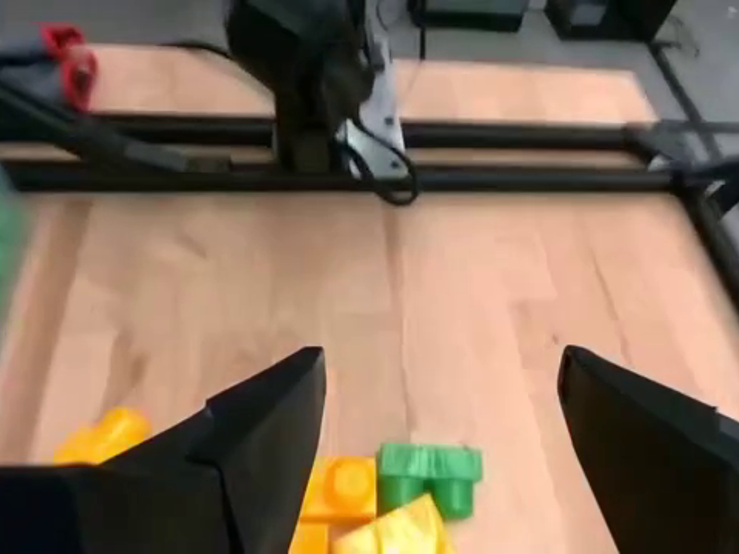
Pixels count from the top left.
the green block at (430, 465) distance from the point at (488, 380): 9.1 centimetres
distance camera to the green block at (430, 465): 30.2 centimetres
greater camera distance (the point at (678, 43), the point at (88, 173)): The point at (678, 43)
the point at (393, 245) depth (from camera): 42.3 centimetres
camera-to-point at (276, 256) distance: 40.9 centimetres
